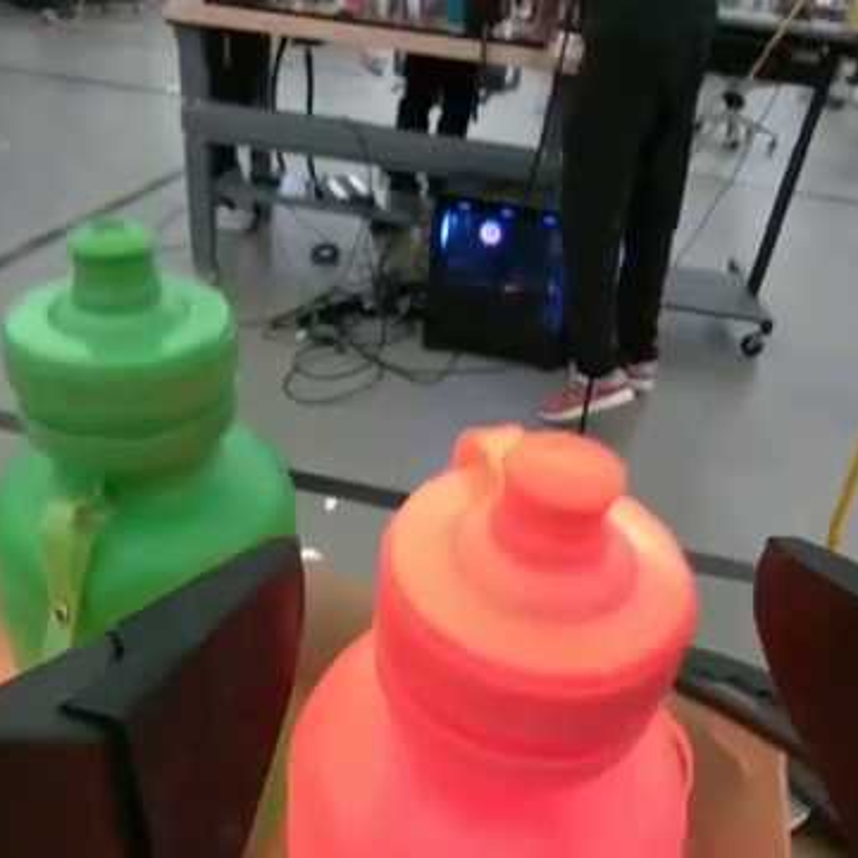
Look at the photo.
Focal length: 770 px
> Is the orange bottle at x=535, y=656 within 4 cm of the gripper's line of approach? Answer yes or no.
yes
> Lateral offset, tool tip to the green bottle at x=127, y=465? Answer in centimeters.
8.1 cm to the left or so.
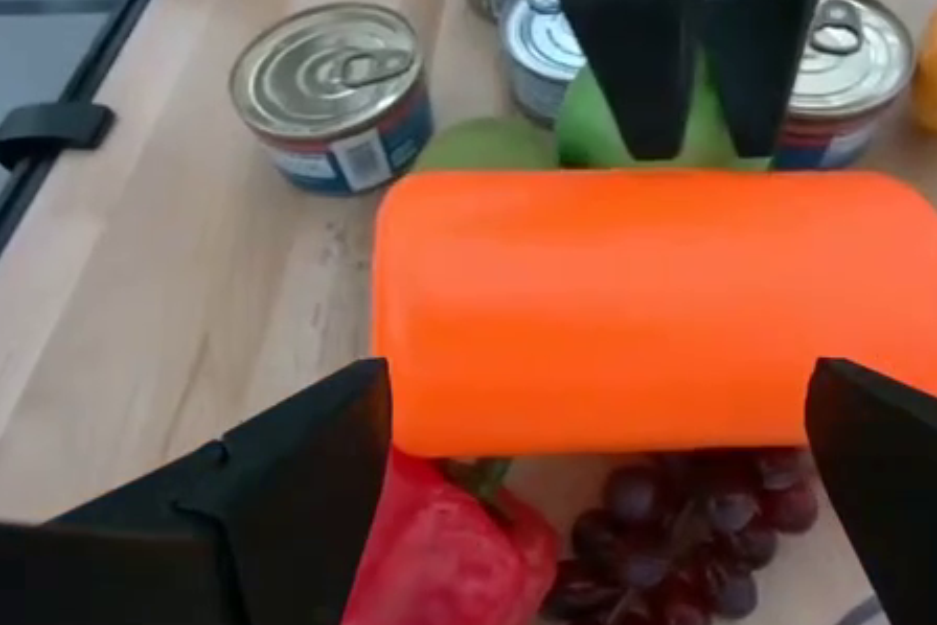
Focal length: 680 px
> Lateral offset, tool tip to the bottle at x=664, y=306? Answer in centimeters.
1.9 cm to the right or so.
